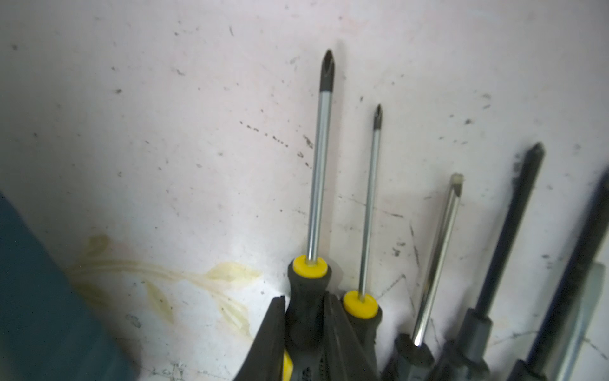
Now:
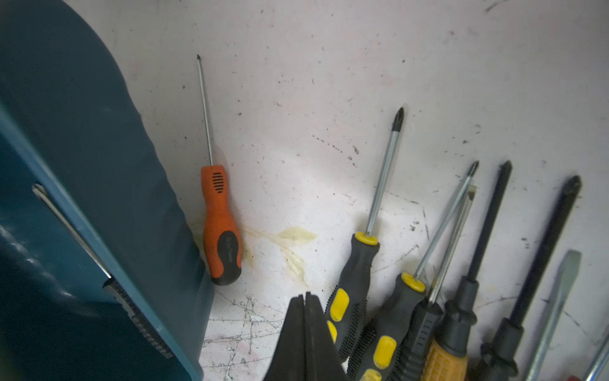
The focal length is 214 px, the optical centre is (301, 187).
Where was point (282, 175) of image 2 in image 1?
[200, 187]
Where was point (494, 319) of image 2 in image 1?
[504, 361]
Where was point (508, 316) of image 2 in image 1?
[524, 358]
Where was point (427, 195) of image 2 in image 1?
[415, 204]
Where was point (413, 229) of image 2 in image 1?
[397, 253]
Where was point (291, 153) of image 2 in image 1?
[209, 152]
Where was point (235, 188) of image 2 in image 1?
[130, 210]
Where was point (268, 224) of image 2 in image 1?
[189, 261]
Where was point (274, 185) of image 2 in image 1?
[189, 202]
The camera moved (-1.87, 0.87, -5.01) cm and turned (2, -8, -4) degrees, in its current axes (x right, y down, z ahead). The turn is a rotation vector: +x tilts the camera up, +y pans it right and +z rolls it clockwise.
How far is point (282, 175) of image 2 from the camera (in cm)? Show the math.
Match in image 1: (200, 187)
Lens distortion: small
With the camera's turn undone = (200, 187) rotated by (-2, 8, 4) degrees = (234, 189)
Parallax in x = 234 - 282 = -48 px
Pixels from centre = 234 - 301 = -67 px
Depth = (focal length × move right - pixels from centre × move ahead) / parallax = (214 × (-1.87) - (-67) × (-5.01)) / (-48) = (-400.18 - 335.67) / (-48) = -735.85 / (-48) = 15.3 cm
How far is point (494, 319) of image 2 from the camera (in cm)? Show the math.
Match in image 1: (504, 361)
Lens distortion: small, but non-square pixels can throw off triangulation
Depth ≈ 13.2 cm
